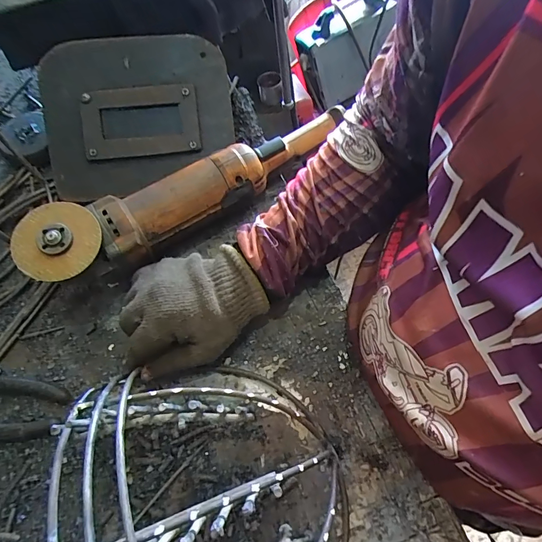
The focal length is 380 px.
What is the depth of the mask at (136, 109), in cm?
46.3
